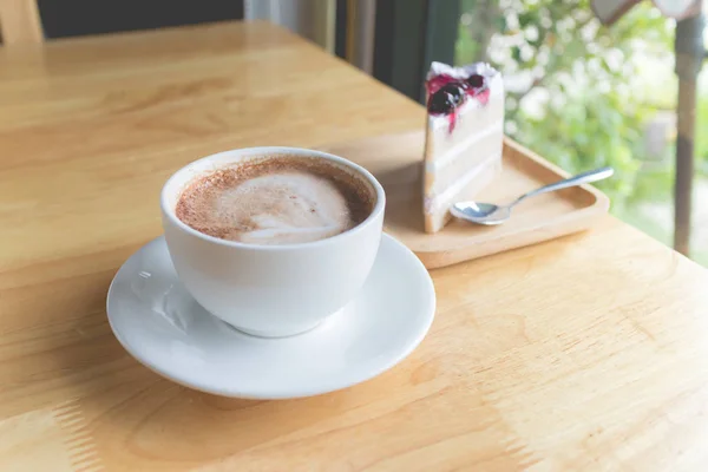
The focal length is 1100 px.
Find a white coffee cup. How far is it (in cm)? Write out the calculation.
Location: (271, 268)
Edges: (168, 247), (371, 268)
Size in pixels = √((371 - 168)² + (268 - 247)²) = 204 px
Physical size ≈ 9.4 cm
Distance = focal length × physical size / size in pixels = 1100 × 9.4 / 204 = 50.7 cm
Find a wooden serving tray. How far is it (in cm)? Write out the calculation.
Location: (502, 190)
Edges: (322, 148), (603, 214)
Size in pixels = √((603 - 322)² + (214 - 148)²) = 289 px
Physical size ≈ 17.6 cm
Distance = focal length × physical size / size in pixels = 1100 × 17.6 / 289 = 67.0 cm
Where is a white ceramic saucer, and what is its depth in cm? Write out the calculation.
Location: (270, 360)
Edges: (115, 332), (428, 327)
Size in pixels = √((428 - 115)² + (332 - 327)²) = 313 px
Physical size ≈ 14.9 cm
Distance = focal length × physical size / size in pixels = 1100 × 14.9 / 313 = 52.4 cm
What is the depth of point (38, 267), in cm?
59.9
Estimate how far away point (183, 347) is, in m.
0.510
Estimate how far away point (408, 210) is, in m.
0.662
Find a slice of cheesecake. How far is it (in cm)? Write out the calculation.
Location: (460, 136)
Edges: (438, 230), (473, 64)
Size in pixels = √((473 - 438)² + (230 - 64)²) = 170 px
Physical size ≈ 10.4 cm
Distance = focal length × physical size / size in pixels = 1100 × 10.4 / 170 = 67.3 cm
